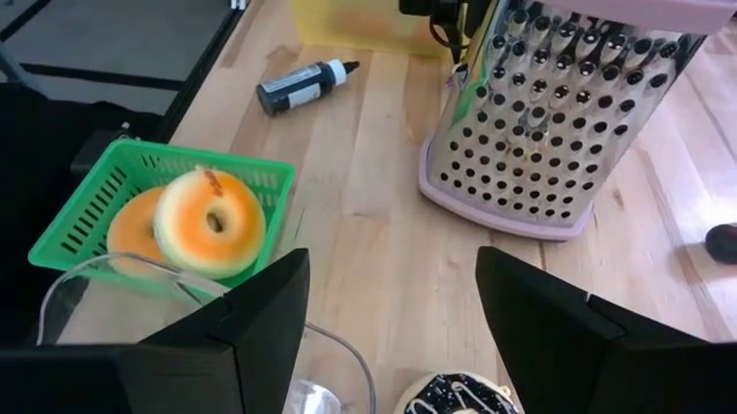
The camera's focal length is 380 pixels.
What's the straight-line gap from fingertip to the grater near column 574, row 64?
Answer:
Approximately 16.4 cm.
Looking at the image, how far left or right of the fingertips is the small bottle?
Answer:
7.3 cm left.
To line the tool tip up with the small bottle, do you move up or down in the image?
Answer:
Looks like up.
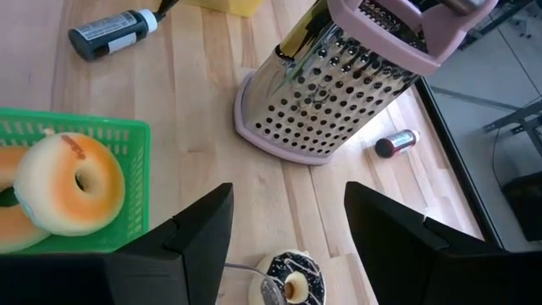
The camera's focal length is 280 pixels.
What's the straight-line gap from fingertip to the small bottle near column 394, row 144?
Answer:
Approximately 38.8 cm.
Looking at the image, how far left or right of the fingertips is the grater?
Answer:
6.3 cm right.
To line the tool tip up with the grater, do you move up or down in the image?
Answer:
Looks like up.
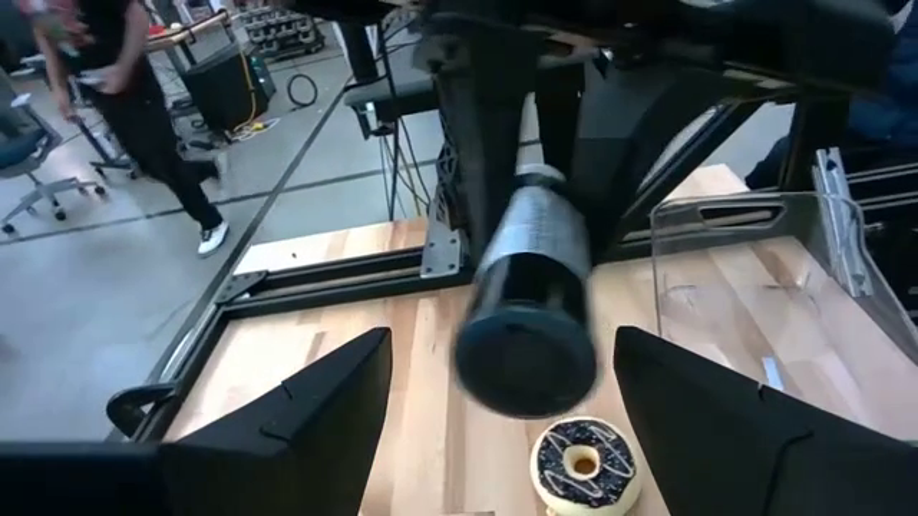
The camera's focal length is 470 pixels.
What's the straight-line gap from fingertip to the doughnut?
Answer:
Approximately 29.9 cm.
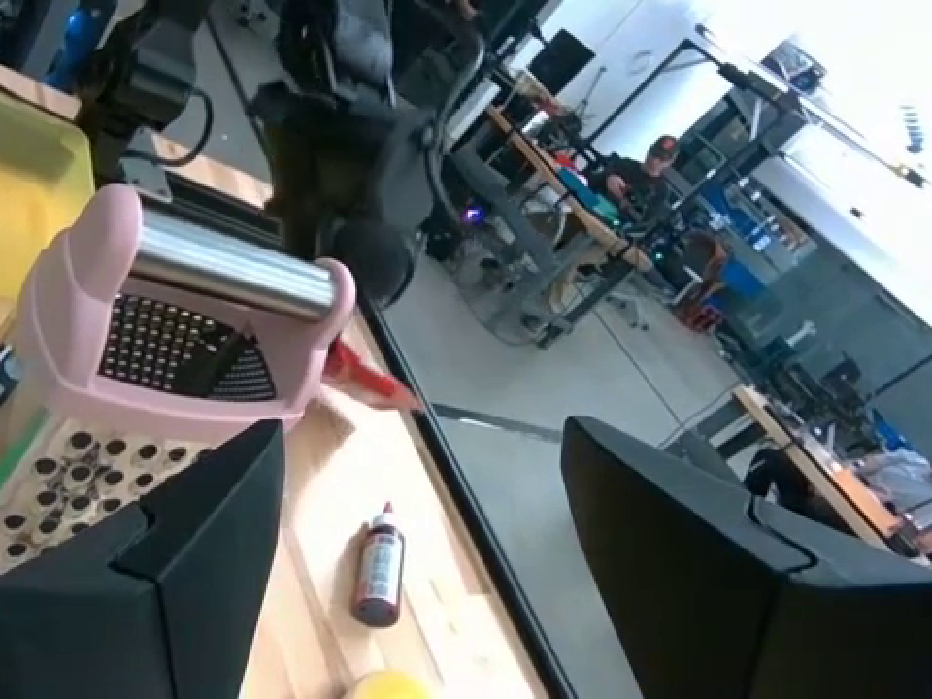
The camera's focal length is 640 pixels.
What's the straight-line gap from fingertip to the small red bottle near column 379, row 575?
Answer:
Approximately 41.9 cm.
